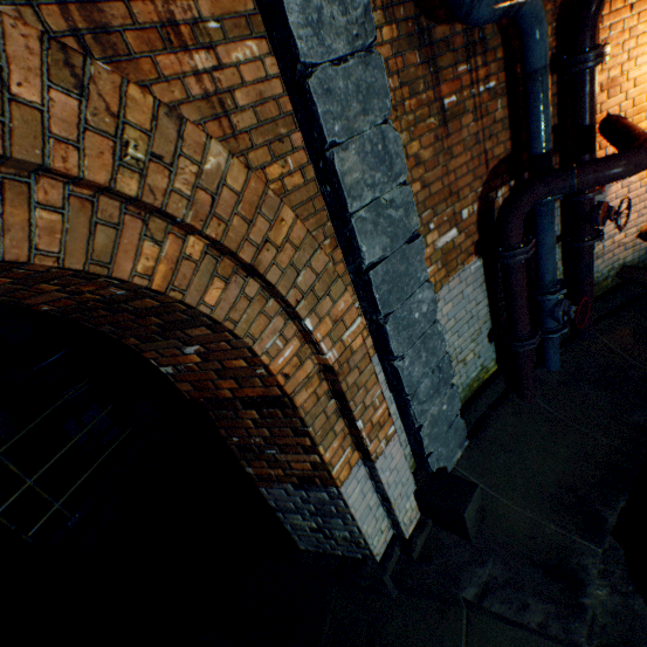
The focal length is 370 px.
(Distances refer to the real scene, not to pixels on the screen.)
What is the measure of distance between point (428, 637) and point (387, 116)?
4075 mm

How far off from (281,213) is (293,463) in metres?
1.86

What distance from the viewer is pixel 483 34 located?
10.2 ft

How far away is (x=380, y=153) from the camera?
2.46 metres

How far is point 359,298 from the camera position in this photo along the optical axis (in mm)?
2734

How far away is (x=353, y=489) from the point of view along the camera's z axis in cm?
295

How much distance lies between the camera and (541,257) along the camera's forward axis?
12.5 ft

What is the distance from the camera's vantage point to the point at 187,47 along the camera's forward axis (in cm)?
174

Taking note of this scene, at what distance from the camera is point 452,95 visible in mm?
3087

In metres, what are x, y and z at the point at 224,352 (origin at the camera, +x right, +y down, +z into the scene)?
(-0.58, 0.18, 2.21)

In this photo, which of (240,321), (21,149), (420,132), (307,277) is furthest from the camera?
(420,132)

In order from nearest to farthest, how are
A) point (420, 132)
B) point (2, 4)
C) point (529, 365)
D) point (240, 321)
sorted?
1. point (2, 4)
2. point (240, 321)
3. point (420, 132)
4. point (529, 365)

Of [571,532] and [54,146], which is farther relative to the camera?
[571,532]

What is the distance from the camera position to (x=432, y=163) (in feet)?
10.2

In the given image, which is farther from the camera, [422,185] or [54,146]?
[422,185]

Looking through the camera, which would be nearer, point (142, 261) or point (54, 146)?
point (54, 146)

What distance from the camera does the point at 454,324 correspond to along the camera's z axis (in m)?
3.73

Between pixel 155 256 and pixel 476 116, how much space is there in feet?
9.90

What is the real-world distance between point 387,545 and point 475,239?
3.03 metres

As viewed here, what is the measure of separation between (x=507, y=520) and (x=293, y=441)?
2299 mm

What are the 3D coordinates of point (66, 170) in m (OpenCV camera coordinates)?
(-0.84, -0.50, 1.27)

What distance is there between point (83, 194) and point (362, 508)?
113 inches

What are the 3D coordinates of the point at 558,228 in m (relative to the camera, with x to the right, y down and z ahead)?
(2.67, -1.06, 4.24)
